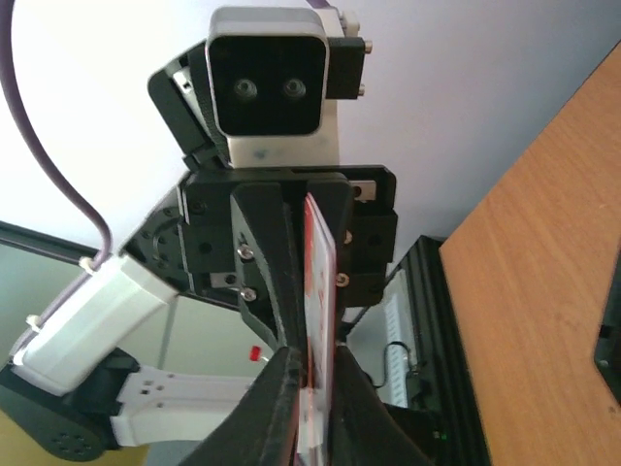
Question: how far away is the spot at pixel (408, 73) from the camera in this shot
Answer: 45.7 cm

Question: Could you tell me how far apart the spot at pixel (130, 149) and the spot at pixel (509, 298) really are?
Answer: 53.5 cm

Question: Please compute the straight-line distance between the spot at pixel (436, 38) and the spot at pixel (187, 87).
Answer: 33.0 cm

Question: distance from the spot at pixel (555, 310) to the spot at pixel (408, 73)?
Answer: 30.6 cm

